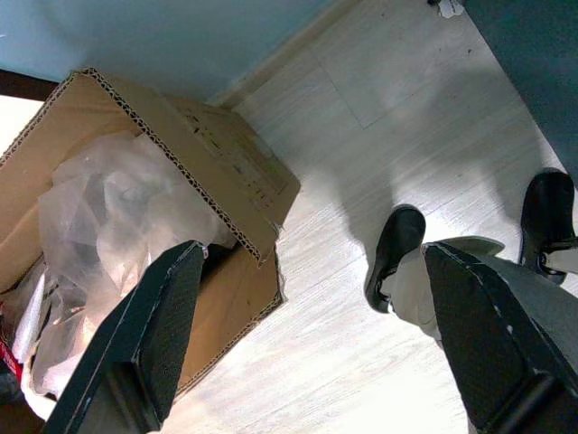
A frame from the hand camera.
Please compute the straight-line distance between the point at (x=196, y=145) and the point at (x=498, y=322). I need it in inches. 10.4 inches.
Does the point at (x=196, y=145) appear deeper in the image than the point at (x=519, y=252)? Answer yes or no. No.
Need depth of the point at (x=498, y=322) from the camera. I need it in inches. 2.9 inches.
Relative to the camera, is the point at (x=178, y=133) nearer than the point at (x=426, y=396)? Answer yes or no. Yes.
